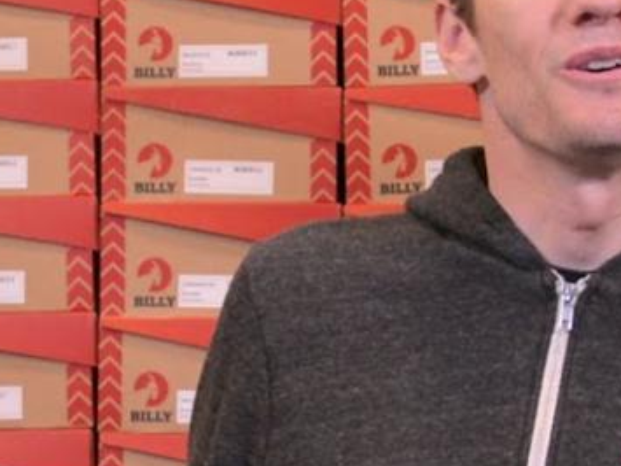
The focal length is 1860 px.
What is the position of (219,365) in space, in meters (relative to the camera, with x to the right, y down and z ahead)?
(-0.06, 0.08, 1.16)

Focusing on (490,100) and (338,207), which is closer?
(490,100)

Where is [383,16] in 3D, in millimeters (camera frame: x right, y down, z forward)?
(85, -249, 2154)

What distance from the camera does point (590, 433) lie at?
105 cm

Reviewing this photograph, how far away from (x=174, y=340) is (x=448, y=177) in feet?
3.25

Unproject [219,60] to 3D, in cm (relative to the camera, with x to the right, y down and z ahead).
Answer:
(-11, -20, 217)

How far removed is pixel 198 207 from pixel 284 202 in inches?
3.9

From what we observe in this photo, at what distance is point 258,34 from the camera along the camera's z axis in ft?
7.11

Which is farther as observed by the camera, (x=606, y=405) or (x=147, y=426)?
(x=147, y=426)

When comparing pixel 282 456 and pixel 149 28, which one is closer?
pixel 282 456

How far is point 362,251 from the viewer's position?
116cm

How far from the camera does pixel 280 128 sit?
215 centimetres

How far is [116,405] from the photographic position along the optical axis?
2.14m

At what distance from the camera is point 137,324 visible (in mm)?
2133

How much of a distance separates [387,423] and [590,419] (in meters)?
0.12

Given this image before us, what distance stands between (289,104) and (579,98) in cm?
107

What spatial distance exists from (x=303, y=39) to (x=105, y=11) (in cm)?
23

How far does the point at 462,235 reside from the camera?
1.14m

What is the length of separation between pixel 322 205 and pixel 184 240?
16cm

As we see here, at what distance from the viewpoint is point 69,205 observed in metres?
2.16

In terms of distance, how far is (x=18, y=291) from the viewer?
2176 mm
